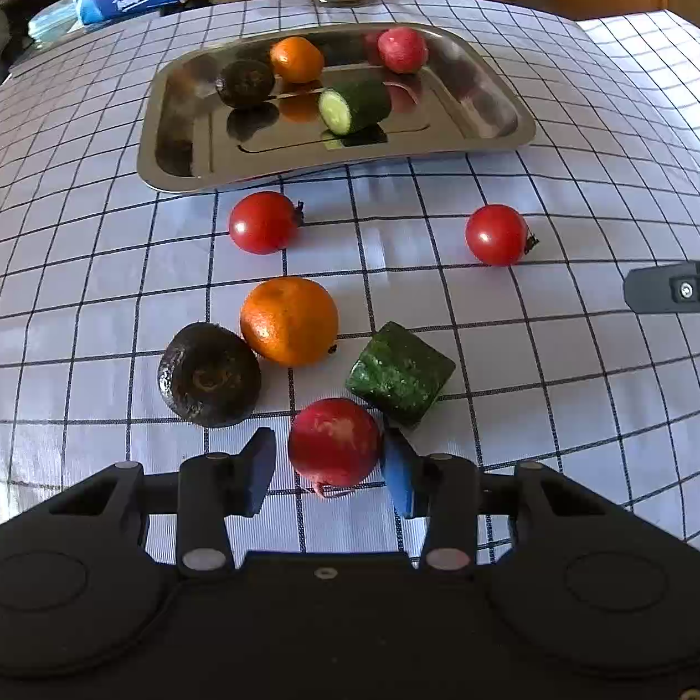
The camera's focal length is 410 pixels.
Of the two, the steel tray at pixel x=199, y=143 and the dark avocado at pixel x=207, y=371, the one nearest the camera is the dark avocado.
As the crow flies, the steel tray at pixel x=199, y=143 to the pinkish-red round fruit at pixel x=334, y=436 is 23.1 centimetres.
Measured across, the pinkish-red round fruit at pixel x=334, y=436 comes to 3.4 centimetres.
In reality, the dark avocado at pixel x=207, y=371 is 4.4 centimetres wide.
The pinkish-red round fruit at pixel x=334, y=436 has a depth from the camera of 14.1 centimetres.
